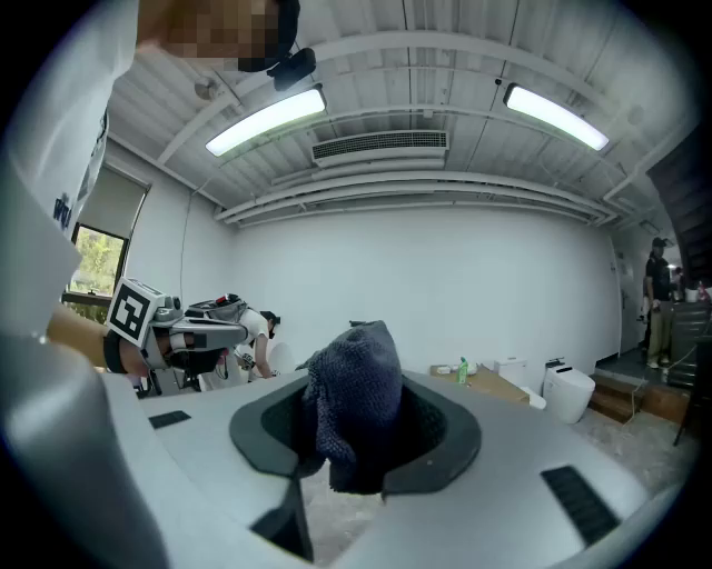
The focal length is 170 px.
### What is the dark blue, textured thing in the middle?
A cloth

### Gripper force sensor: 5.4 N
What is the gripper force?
5.4 N

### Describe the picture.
A gripper holds a dark blue cloth in a white-walled room with toilets, a low table and a few people, under a ceiling with two bright lights.

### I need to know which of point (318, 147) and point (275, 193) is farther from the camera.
point (275, 193)

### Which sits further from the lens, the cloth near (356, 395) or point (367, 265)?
point (367, 265)

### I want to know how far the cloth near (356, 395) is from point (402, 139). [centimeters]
178

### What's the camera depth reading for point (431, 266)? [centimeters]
176

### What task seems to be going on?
Cleaning, possibly wiping bathroom fixtures

